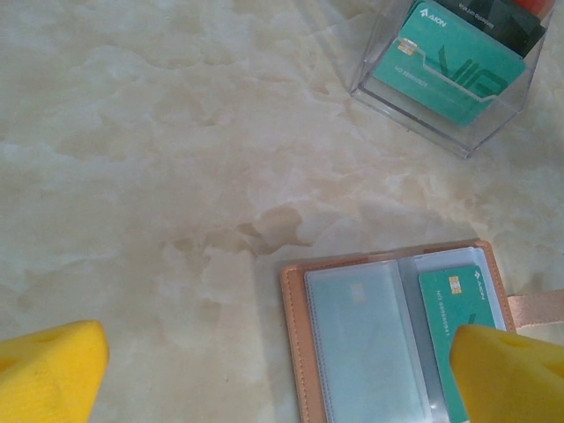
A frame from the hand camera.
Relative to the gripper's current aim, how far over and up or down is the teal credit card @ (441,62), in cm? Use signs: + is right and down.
[11.1, -6.2]

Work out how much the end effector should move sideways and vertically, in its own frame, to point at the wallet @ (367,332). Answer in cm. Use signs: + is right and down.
[5.0, 7.4]

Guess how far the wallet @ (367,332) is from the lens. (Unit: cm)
19.6

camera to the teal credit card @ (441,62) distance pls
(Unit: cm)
23.5

